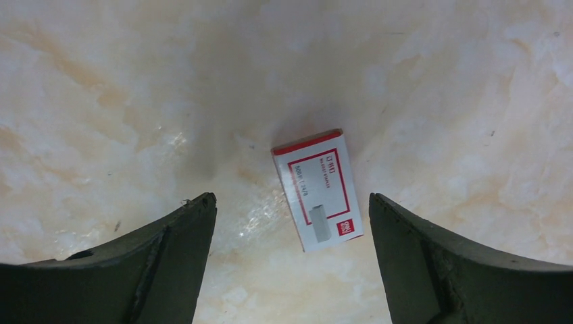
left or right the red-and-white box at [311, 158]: Right.
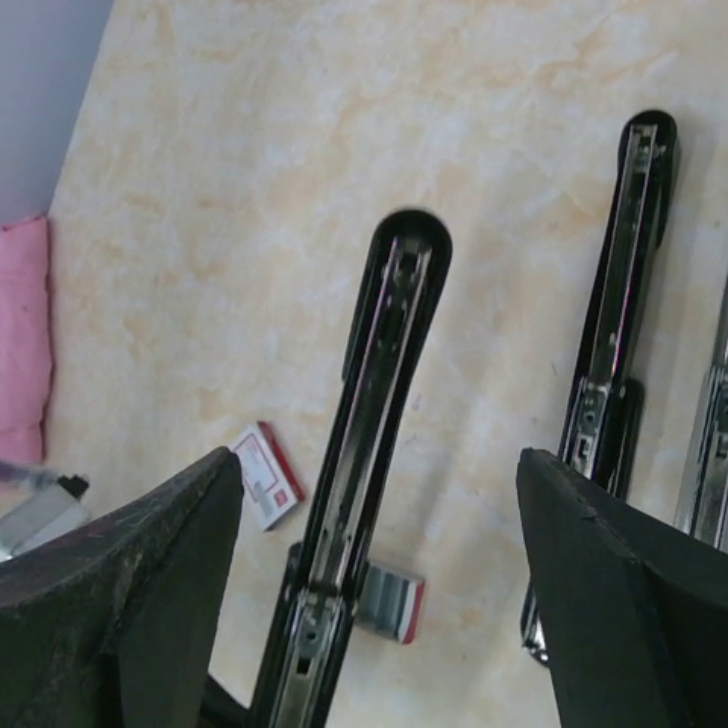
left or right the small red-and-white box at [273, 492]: Left.
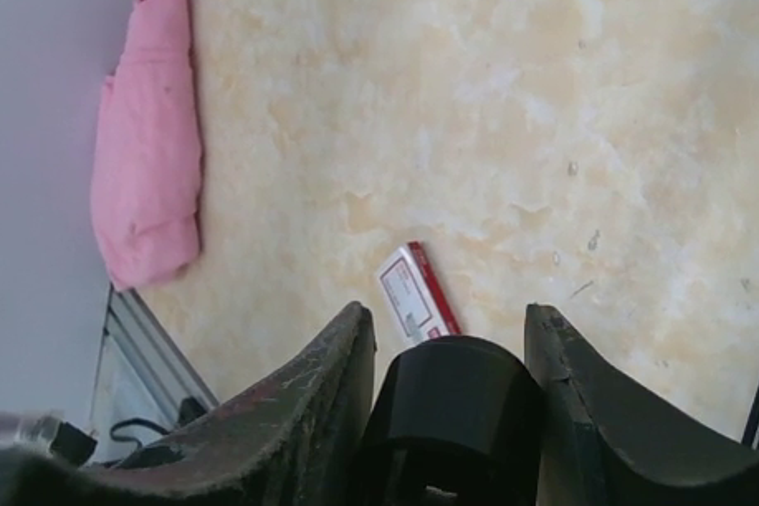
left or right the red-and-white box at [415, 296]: Left.
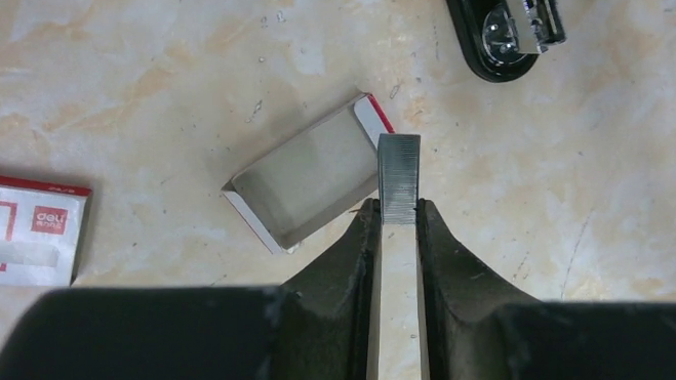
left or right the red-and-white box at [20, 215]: Left.
